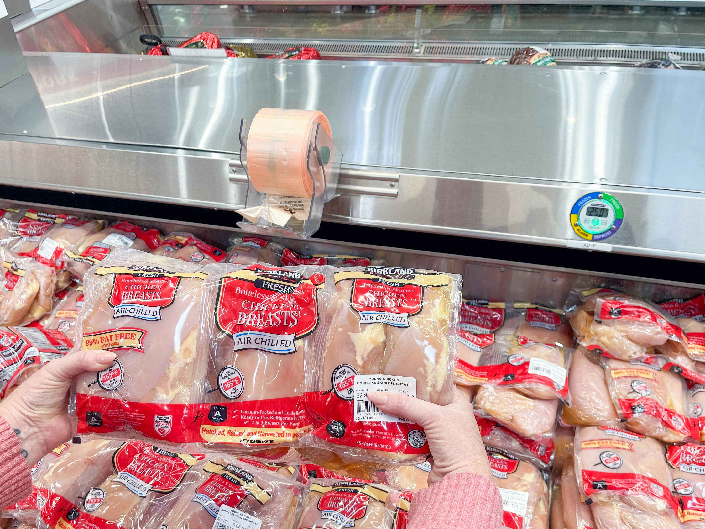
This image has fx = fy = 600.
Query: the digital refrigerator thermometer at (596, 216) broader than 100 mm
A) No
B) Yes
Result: A) No
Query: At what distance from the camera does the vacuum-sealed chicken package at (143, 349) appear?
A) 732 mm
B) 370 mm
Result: A) 732 mm
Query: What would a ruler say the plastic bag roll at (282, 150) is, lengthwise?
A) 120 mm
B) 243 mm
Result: A) 120 mm
